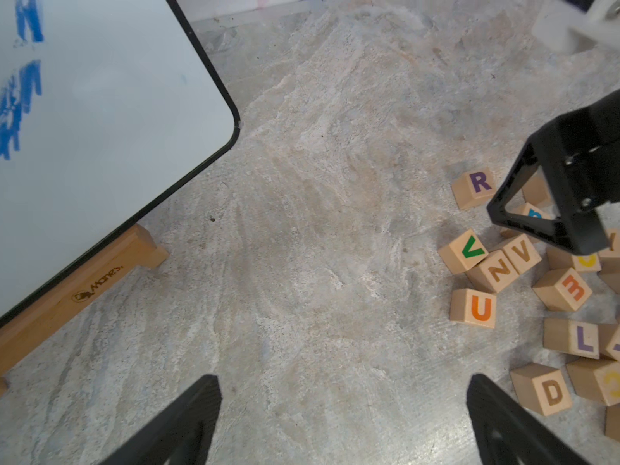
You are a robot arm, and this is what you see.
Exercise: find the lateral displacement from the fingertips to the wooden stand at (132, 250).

16.5 cm left.

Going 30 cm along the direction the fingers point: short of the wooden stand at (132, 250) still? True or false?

False.

